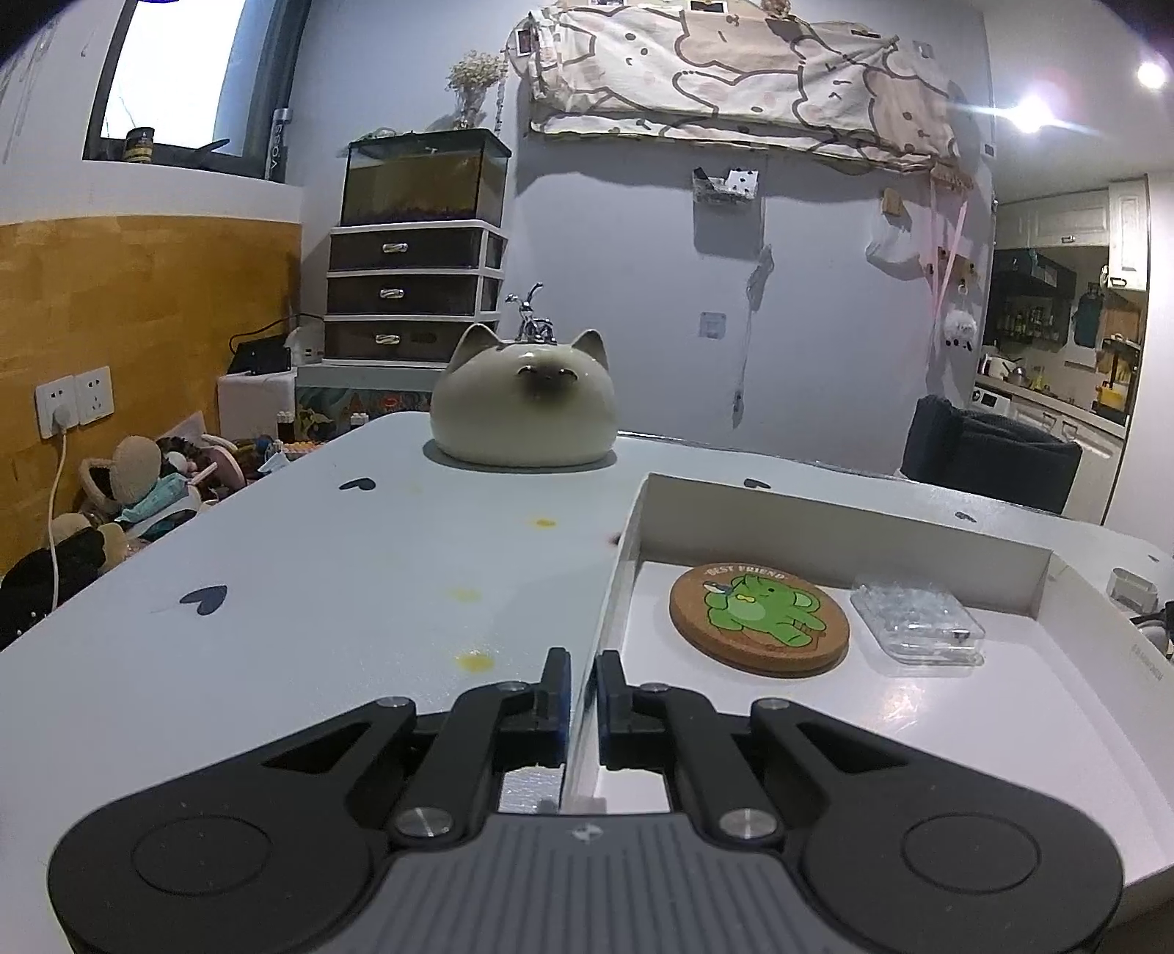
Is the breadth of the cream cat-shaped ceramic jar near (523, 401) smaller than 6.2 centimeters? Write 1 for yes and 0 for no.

0

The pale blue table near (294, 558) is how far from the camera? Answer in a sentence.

The camera sees the pale blue table near (294, 558) at a depth of 29.6 centimeters.

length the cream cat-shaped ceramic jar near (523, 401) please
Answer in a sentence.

The estimate for the length of the cream cat-shaped ceramic jar near (523, 401) is 16.5 centimeters.

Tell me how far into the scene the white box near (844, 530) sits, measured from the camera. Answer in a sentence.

The camera depth at the white box near (844, 530) is 32.0 centimeters.

